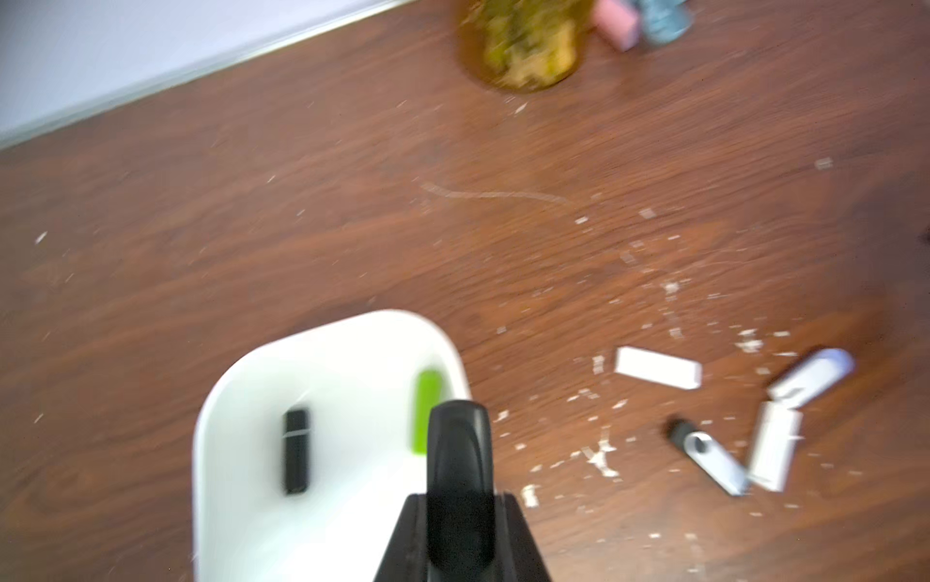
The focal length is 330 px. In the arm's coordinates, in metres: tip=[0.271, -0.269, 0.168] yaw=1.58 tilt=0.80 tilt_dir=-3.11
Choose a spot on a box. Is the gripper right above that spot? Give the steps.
Box: at (353, 322)
Going straight down, the gripper lands at: (465, 494)
Error right in the picture ≈ -0.076 m
Error up in the picture ≈ 0.080 m
Picture right, in the arm's axes = (cos(yaw), sin(yaw)) = (cos(1.58), sin(1.58)) = (-0.009, 1.000)
Picture up, in the arm's axes = (-sin(yaw), cos(yaw)) = (-1.000, -0.009)
Move = error right × picture right + error up × picture up = -0.076 × (-0.009, 1.000) + 0.080 × (-1.000, -0.009) = (-0.079, -0.077) m
New position = tip + move = (0.271, -0.269) + (-0.079, -0.077) = (0.192, -0.346) m
Distance to move = √((-0.079)² + (-0.077)²) = 0.110 m
Lined up (within 0.02 m)? 0.110 ≥ 0.02, so no
